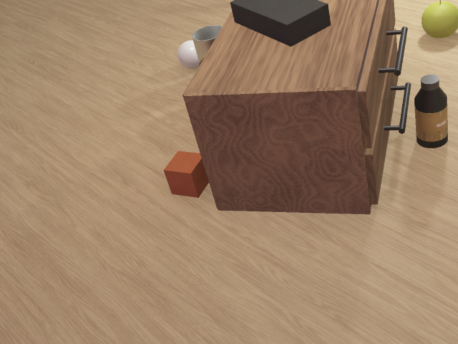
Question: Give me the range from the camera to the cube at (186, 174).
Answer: 1.170 meters.

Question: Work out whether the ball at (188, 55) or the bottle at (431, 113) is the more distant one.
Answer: The ball.

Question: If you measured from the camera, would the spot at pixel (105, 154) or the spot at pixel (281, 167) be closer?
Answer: The spot at pixel (281, 167).

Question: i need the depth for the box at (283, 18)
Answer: 1.065 meters.

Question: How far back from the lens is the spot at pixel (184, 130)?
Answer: 1.386 meters.

